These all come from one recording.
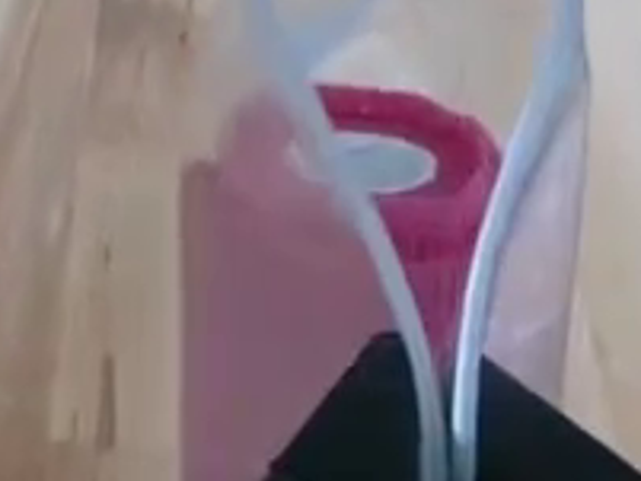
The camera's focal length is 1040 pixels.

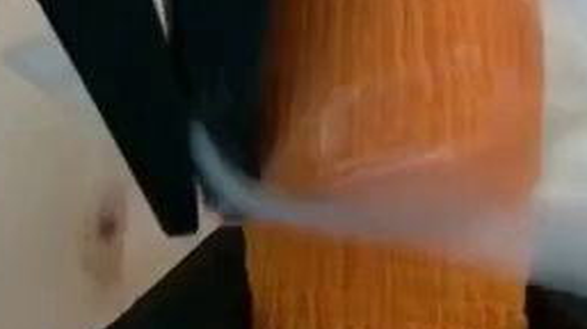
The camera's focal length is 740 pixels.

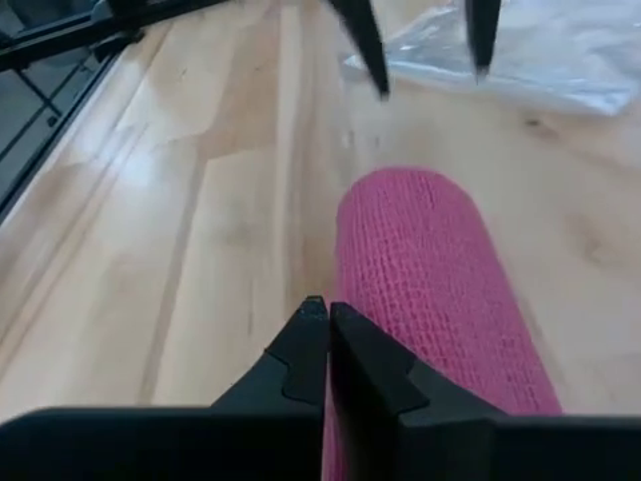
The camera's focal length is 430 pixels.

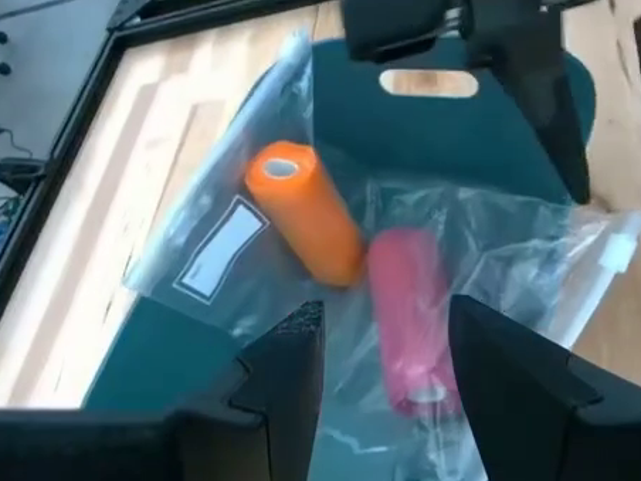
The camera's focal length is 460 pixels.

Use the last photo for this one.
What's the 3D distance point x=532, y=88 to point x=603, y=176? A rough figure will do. 0.18 metres
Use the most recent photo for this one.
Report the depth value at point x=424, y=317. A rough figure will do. 0.25 metres from the camera.
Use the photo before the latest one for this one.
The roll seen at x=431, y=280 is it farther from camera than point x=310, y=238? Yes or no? no
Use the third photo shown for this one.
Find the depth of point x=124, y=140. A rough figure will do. Looks like 0.30 metres.
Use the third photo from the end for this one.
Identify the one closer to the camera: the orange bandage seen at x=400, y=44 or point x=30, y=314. The orange bandage seen at x=400, y=44, by the look of it.
